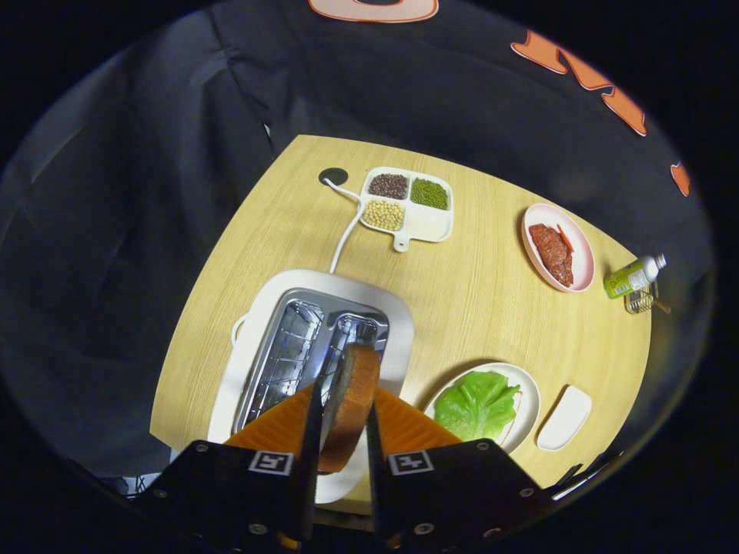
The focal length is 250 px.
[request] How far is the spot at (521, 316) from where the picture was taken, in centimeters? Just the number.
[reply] 35.6
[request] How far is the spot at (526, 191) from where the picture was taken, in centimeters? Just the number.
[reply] 48.1
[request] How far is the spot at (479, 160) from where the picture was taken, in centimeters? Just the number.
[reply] 54.6
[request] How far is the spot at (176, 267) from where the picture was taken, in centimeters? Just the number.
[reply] 62.3
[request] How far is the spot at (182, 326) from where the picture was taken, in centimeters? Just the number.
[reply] 32.5
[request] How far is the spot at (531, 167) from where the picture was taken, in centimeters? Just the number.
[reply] 47.1
